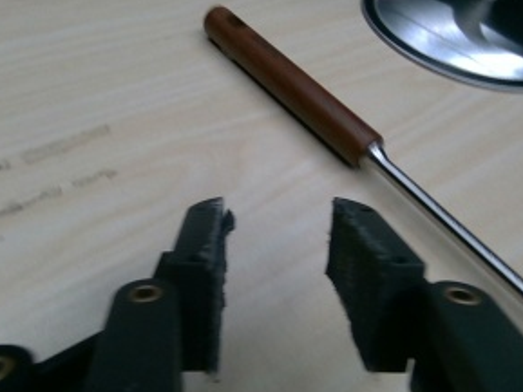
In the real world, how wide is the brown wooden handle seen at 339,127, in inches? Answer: Just about 0.7 in.
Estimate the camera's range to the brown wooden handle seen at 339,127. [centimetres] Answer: 17.6 cm.
